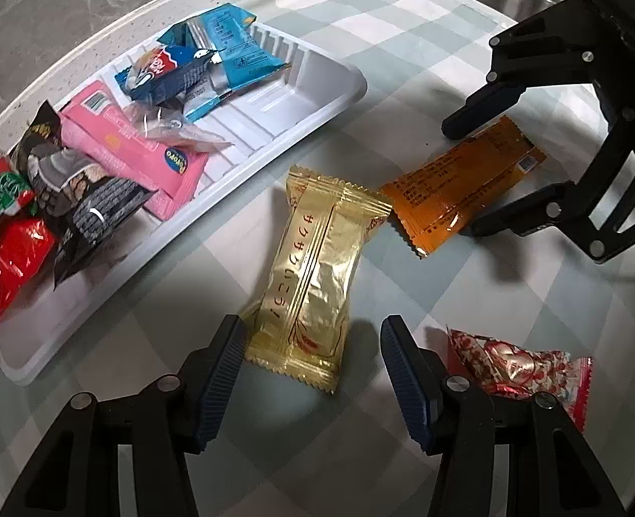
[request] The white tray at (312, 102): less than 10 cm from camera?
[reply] No.
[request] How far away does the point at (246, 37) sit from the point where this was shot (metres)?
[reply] 0.163 m.
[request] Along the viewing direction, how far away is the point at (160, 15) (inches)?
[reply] 7.5 in.
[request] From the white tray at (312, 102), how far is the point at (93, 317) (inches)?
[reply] 7.5 in.
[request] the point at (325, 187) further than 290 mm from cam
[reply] No.
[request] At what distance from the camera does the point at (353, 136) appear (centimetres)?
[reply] 18.1 cm.
